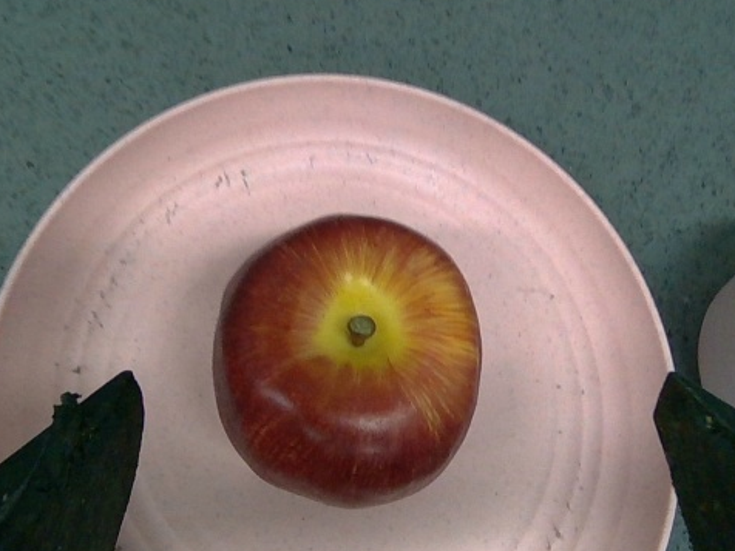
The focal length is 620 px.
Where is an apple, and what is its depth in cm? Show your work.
Pixel: (348, 343)
Endpoints: (346, 215), (346, 505)
Span in pixels = 505 − 215 = 290 px
Real span ≈ 7.5 cm
Depth = focal length × real span / span in pixels = 620 × 7.5 / 290 = 16.0 cm
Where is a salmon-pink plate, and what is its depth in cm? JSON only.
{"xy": [533, 542], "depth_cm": 20.8}
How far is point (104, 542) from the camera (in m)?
0.088
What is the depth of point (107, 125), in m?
0.245
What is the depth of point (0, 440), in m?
0.179
